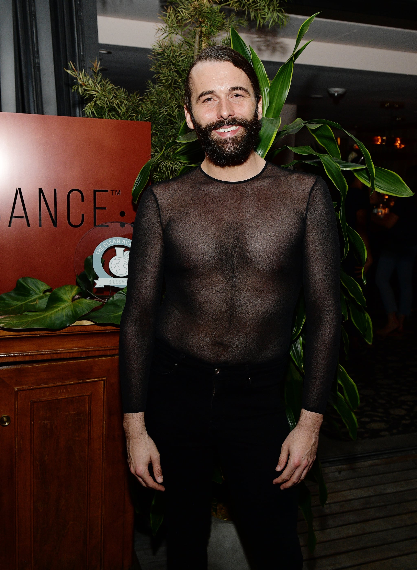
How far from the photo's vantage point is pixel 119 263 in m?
1.59

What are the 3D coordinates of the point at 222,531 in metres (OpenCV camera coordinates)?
(0.05, 0.83, 1.62)

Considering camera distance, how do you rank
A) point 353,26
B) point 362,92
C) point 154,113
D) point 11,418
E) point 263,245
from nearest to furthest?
point 263,245, point 11,418, point 154,113, point 353,26, point 362,92

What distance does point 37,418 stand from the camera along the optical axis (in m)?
1.45

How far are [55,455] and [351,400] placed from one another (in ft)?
3.07

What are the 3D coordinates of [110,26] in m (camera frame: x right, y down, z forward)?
(-0.67, -1.75, 3.26)

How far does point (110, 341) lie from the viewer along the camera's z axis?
59.3 inches

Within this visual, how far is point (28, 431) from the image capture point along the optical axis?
4.72 feet

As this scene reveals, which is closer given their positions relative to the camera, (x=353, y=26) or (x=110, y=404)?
(x=110, y=404)

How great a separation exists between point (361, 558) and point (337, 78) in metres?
4.64

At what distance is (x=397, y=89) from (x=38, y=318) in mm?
5729

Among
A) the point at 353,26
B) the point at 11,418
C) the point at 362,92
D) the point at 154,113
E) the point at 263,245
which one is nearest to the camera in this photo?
the point at 263,245

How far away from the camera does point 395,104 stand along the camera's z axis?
698cm

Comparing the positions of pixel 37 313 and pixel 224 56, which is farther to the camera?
pixel 37 313

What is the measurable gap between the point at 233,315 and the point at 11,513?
94cm

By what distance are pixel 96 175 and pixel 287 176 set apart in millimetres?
811

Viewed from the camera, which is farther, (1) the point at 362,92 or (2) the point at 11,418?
(1) the point at 362,92

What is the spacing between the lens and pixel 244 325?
1166 mm

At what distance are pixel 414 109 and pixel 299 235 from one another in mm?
7560

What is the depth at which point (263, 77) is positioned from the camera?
4.77ft

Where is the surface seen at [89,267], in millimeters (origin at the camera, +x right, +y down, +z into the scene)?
(-396, -58, 1595)

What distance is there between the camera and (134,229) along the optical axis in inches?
49.0

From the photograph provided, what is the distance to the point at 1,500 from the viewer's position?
143 centimetres
